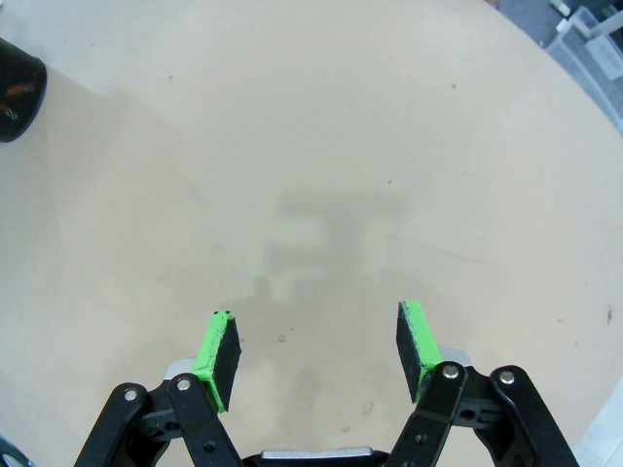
[request] From the camera, how far is the spot at 275,105? Measure in mm. Digits only.
[reply] 213
[request] Range to the spot at 60,154? Measure in mm. Digits only.
[reply] 213
[request] What distance is there between the spot at 71,63 and the spot at 483,125? Measure in mm. Digits only.
[reply] 319
[request] Estimate depth: the spot at 125,68. Measure in mm. Digits only.
[reply] 212
[request] Could you tell me how far apart the spot at 125,68 and the spot at 208,161 really are? Measure in mm. Digits only.
[reply] 105
[request] How far is the spot at 275,105 located from the spot at 384,241? Measure in mm. Digits only.
[reply] 110
